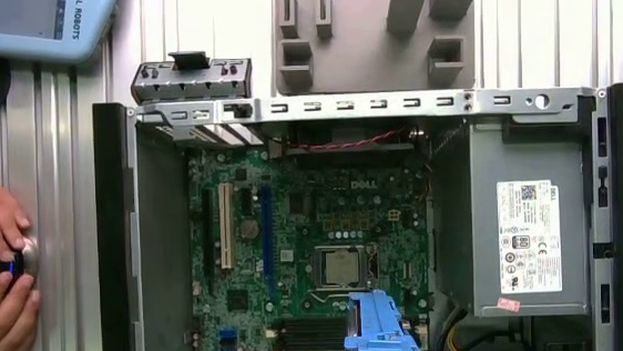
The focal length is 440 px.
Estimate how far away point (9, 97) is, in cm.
47.4
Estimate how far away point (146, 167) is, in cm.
32.7
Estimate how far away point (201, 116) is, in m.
0.293
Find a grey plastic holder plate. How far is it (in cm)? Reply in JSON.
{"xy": [349, 36], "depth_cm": 45.7}
